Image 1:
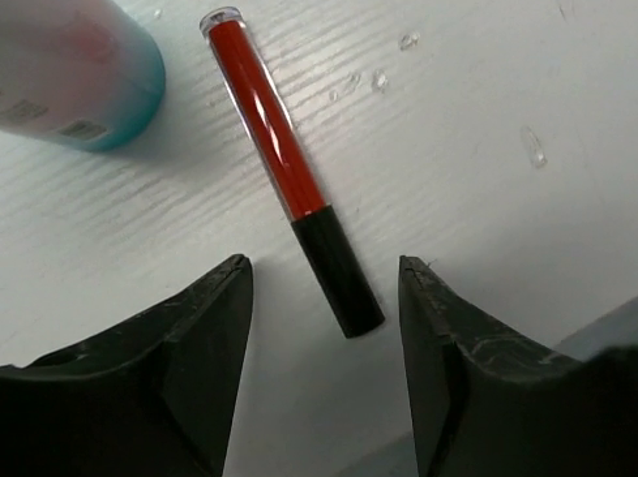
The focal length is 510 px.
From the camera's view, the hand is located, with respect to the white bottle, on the right.
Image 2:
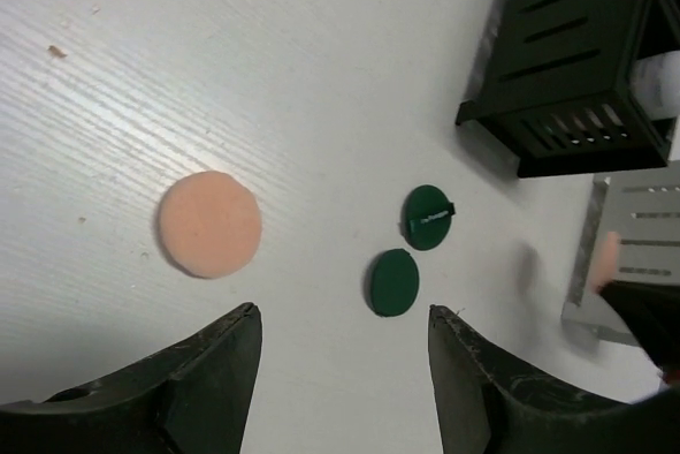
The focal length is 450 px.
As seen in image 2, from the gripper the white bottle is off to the right.
